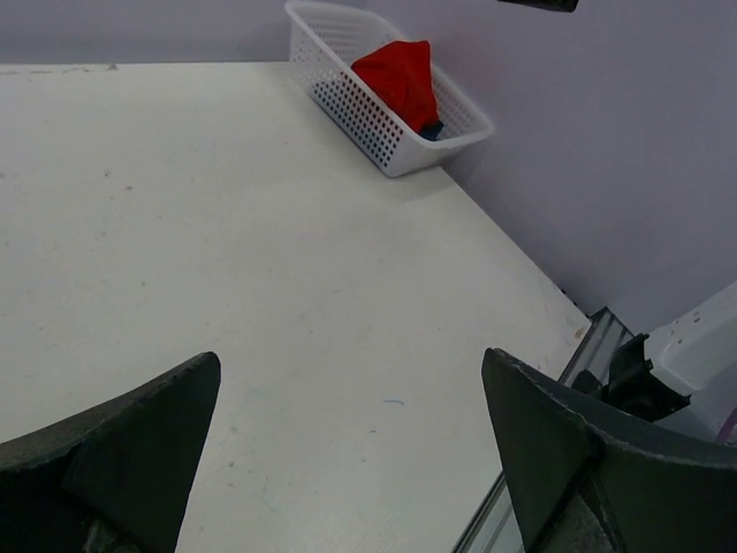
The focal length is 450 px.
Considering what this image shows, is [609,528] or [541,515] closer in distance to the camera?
[609,528]

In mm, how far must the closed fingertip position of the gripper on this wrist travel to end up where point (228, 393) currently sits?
294

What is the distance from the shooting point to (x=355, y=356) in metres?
0.492

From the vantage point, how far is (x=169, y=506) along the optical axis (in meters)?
0.109

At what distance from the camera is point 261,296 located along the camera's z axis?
481mm

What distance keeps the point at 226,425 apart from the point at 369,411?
0.143 metres

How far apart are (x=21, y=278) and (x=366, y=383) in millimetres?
328

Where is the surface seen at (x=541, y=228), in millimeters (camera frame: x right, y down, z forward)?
(306, -95, 826)

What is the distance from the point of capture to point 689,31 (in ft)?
2.017

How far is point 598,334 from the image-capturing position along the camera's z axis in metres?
0.745

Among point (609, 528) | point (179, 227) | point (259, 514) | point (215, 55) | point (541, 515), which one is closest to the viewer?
point (609, 528)

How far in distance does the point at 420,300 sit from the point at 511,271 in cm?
22.7

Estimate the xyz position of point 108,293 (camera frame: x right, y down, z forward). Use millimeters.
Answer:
(-243, 12, 405)

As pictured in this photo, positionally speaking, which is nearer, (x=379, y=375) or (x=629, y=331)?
(x=379, y=375)

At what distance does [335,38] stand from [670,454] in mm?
900

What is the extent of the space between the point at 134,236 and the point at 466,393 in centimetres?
40.7

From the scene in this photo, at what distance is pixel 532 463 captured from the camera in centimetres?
10.4

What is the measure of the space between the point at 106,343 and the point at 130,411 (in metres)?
0.337

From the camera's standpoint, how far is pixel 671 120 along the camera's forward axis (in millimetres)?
658

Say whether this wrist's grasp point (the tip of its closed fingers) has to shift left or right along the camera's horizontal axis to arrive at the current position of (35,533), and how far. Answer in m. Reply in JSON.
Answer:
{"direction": "left", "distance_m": 0.042}

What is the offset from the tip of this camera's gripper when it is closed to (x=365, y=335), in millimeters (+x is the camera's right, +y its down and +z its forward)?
(-4, 40, 369)

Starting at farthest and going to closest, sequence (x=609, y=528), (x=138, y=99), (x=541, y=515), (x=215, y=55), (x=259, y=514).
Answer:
(x=215, y=55) > (x=138, y=99) > (x=259, y=514) > (x=541, y=515) > (x=609, y=528)

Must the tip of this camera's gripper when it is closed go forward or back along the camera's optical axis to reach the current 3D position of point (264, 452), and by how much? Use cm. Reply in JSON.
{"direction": "forward", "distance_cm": 23.9}

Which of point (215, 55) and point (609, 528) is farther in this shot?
point (215, 55)

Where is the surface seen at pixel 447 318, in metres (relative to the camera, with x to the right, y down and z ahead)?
(0.095, 0.051, 0.600)

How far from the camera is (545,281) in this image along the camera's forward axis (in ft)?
2.556

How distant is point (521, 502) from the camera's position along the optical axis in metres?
0.113
